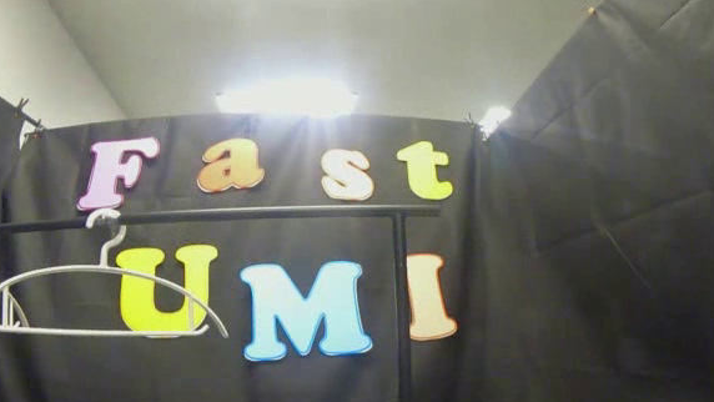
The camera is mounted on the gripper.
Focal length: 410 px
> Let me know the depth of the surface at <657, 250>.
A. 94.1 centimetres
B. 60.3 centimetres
B
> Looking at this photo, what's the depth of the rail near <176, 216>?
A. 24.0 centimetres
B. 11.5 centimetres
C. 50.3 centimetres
C
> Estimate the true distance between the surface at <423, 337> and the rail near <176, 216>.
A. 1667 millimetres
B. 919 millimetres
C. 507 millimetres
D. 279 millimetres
B
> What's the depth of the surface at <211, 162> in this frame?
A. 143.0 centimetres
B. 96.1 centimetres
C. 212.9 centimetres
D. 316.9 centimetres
A
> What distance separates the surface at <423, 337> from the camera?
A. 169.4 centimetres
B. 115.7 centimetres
B
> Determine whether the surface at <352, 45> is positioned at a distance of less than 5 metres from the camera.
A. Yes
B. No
A
